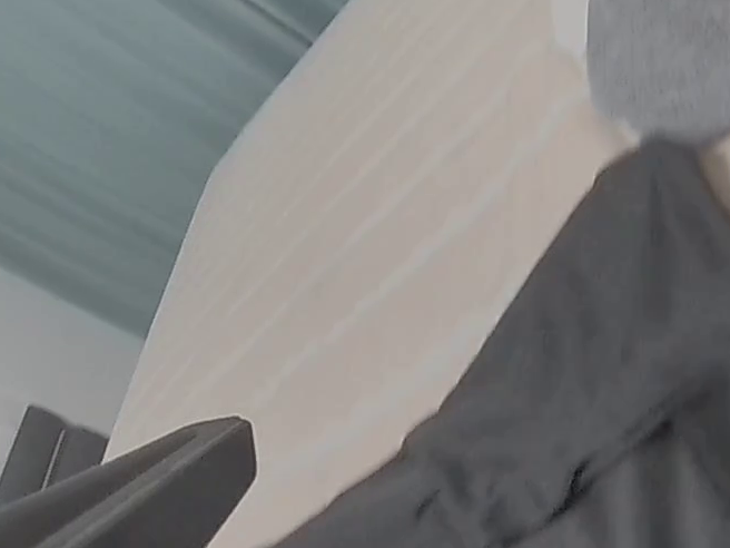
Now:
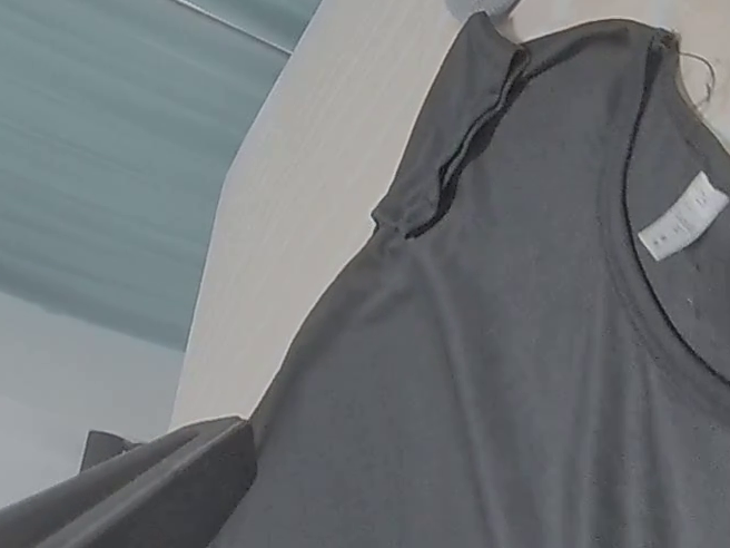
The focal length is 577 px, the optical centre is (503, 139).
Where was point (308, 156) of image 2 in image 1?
[309, 214]
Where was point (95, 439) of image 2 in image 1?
[32, 415]
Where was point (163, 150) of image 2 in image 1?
[152, 127]
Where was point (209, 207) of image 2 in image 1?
[193, 196]
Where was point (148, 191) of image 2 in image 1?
[131, 166]
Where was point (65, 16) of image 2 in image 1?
out of view
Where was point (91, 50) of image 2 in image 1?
[92, 5]
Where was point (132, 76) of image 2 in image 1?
[132, 41]
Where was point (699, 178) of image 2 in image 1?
out of view
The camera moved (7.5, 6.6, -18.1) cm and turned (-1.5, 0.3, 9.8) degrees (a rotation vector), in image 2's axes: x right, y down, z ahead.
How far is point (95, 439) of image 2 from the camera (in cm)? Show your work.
In image 1: (32, 415)
Lens distortion: too large to triangulate
Depth ≈ 182.2 cm
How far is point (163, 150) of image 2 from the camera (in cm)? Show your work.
In image 1: (152, 127)
Lens distortion: too large to triangulate
Depth ≈ 178.3 cm
